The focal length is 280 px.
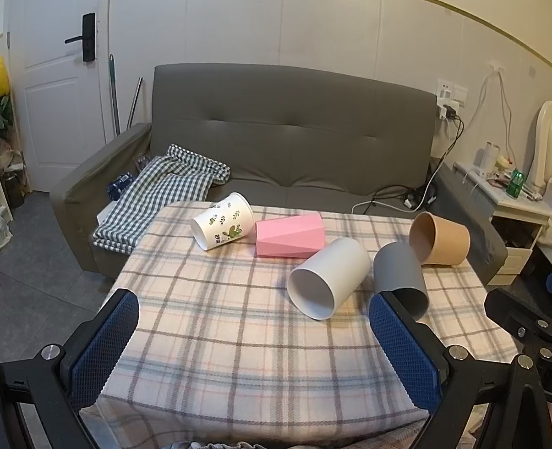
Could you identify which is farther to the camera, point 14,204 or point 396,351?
point 14,204

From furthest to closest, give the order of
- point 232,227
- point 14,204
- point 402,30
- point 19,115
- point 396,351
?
point 14,204 → point 19,115 → point 402,30 → point 232,227 → point 396,351

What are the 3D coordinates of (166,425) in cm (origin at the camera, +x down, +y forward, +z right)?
(21.2, 22.4, -10.8)

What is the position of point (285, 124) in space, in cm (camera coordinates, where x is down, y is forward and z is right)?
(-37.6, 101.4, 4.0)

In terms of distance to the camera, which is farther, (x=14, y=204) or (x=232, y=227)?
(x=14, y=204)

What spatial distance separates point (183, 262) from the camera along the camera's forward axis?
39.5 centimetres

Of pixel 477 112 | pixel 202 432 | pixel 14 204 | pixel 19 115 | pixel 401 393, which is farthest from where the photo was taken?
pixel 14 204

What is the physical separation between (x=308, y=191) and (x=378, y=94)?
472 mm

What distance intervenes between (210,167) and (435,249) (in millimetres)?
862

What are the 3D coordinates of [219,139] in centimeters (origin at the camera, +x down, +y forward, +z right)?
(-33.2, 104.9, -21.9)

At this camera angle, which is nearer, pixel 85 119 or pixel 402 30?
pixel 402 30

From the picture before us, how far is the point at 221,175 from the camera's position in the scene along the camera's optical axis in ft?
3.393

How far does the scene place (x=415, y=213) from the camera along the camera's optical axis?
3.269ft

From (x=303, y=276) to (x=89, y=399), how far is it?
0.302 metres

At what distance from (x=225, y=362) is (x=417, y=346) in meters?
0.246

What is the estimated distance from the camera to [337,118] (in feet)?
3.252

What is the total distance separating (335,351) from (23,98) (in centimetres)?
200.9

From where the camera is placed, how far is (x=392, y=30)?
2.863 ft

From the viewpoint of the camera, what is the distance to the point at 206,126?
3.388ft

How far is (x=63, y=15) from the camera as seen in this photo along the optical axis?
32.51 inches

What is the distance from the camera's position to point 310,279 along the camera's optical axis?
1.158 feet

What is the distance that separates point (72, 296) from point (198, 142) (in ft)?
2.640

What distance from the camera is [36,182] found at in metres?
1.395
